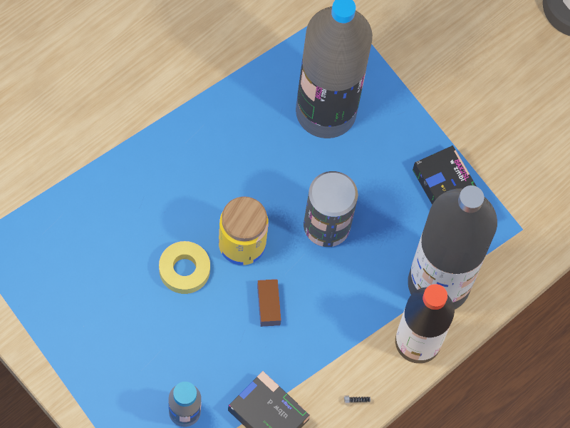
**Question:** What's the camera's distance to the can at (330, 208), in m? Answer in JSON.
**Answer:** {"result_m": 2.50}

**Question:** Can you measure the block at (268, 302) to the can at (330, 208), in m? Answer in JSON.
**Answer:** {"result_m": 0.16}

**Question:** please estimate depth for the bolt at (355, 399)
Use m. Answer in JSON.
**Answer:** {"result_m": 2.52}

**Question:** Depth to the bottle at (184, 404), please. Use m. Answer in JSON.
**Answer:** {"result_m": 2.43}

**Question:** How long would a straight line from the bolt at (355, 399) to pixel (417, 165) be, in m? Answer in JSON.
**Answer:** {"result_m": 0.35}

**Question:** Let me know the depth of the block at (268, 302). Use m. Answer in JSON.
**Answer:** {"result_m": 2.55}

**Question:** What's the distance from my viewpoint to pixel (333, 18), in m? Answer in JSON.
**Answer:** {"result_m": 2.41}

